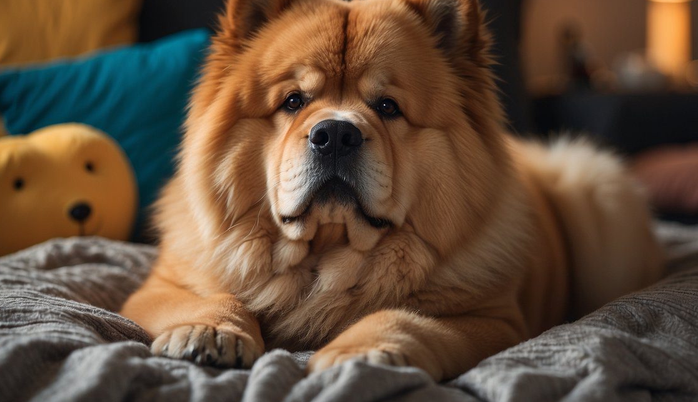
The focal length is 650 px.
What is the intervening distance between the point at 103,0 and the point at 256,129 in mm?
1540

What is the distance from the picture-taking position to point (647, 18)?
420 cm

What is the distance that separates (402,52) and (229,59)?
0.39 meters

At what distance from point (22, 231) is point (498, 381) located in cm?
140

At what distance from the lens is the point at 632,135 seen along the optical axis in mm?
3307

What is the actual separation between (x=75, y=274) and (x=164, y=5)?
1.54 meters

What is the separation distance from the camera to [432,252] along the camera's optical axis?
133 centimetres

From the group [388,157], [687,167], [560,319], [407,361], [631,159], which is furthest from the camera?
[631,159]

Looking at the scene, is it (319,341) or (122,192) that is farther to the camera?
(122,192)

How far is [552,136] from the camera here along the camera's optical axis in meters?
3.18

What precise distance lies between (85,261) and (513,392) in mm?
1202

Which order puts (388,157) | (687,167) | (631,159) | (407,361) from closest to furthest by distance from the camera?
(407,361), (388,157), (687,167), (631,159)

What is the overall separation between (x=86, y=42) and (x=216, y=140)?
141 cm

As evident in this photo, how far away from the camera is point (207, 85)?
145 centimetres

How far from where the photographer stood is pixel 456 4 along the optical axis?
1391 millimetres

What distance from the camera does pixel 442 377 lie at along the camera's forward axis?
3.58ft

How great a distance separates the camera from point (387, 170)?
124cm

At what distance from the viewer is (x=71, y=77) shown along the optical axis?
7.22 ft

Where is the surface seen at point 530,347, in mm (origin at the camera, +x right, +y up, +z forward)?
(297, -240, 1069)

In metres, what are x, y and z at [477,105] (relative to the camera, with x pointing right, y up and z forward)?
(0.28, 0.21, 1.43)

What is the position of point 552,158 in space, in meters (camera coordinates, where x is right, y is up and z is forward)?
(0.65, 0.14, 2.07)

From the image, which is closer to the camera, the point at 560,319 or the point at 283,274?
the point at 283,274

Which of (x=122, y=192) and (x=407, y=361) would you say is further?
(x=122, y=192)
